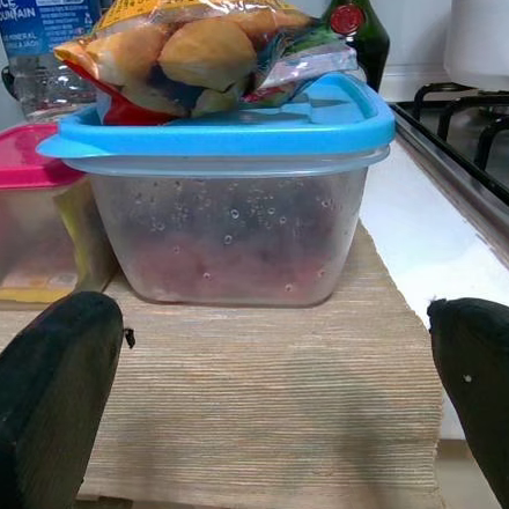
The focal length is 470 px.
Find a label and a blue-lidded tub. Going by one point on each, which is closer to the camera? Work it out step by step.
Label: pixel (36, 23), depth ≈ 27.2 cm
Blue-lidded tub: pixel (229, 208), depth ≈ 17.0 cm
Depths: 17.0 < 27.2
Closer: blue-lidded tub
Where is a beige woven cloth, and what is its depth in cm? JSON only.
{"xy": [286, 411], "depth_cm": 16.3}
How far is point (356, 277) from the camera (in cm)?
21.4
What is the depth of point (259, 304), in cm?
19.2
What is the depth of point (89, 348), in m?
0.08
